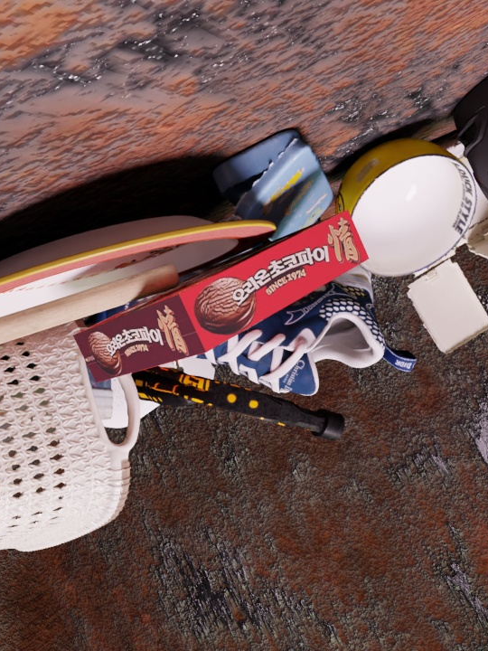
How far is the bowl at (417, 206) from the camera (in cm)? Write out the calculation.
Opposite edges: (337, 205), (480, 205)
True size across the line of sight ≈ 12.0 cm
Size in the image = 480 - 337 = 143 px
Focal length ≈ 830 px
Distance = focal length · true size / size in the image = 830 · 12.0 / 143 = 69.7 cm
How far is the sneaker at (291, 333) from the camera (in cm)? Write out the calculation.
Opposite edges: (195, 358), (361, 268)
True size across the line of sight ≈ 15.7 cm
Size in the image = √((361 - 195)² + (358 - 268)²) = 189 px
Distance = focal length · true size / size in the image = 830 · 15.7 / 189 = 68.9 cm
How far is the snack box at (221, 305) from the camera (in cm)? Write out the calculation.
Opposite edges: (88, 365), (362, 242)
True size across the line of sight ≈ 20.0 cm
Size in the image = √((362 - 88)² + (365 - 242)²) = 300 px
Distance = focal length · true size / size in the image = 830 · 20.0 / 300 = 55.3 cm
